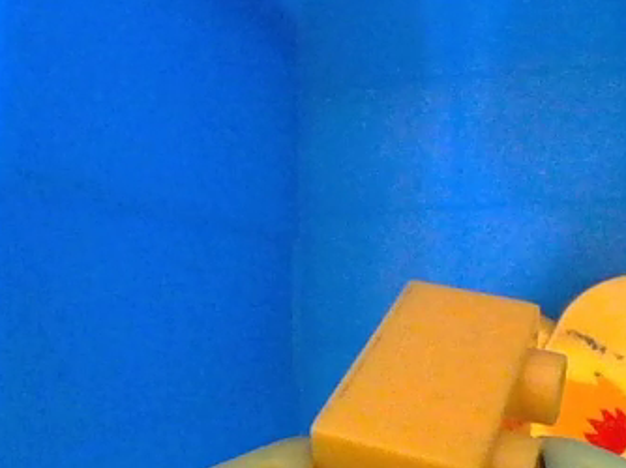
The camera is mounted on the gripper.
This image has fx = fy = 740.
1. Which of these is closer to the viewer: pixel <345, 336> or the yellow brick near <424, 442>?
the yellow brick near <424, 442>
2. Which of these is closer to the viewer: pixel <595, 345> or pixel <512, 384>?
pixel <512, 384>
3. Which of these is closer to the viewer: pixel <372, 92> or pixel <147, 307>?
pixel <147, 307>
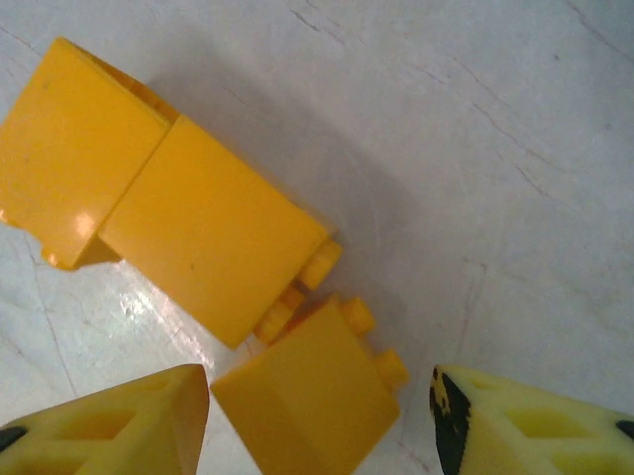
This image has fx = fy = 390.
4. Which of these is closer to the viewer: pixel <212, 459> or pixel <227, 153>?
pixel <227, 153>
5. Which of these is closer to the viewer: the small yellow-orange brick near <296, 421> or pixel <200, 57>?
the small yellow-orange brick near <296, 421>
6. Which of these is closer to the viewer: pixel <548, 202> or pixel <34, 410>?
pixel <548, 202>
